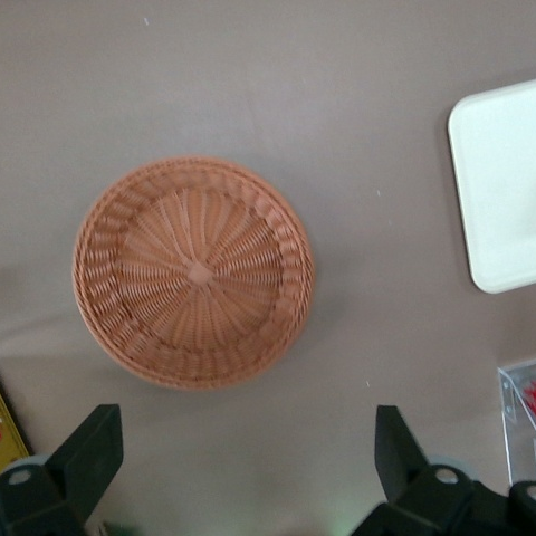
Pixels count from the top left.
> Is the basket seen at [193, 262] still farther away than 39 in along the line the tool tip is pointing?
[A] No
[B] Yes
A
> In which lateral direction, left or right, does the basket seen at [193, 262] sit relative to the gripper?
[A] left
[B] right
A
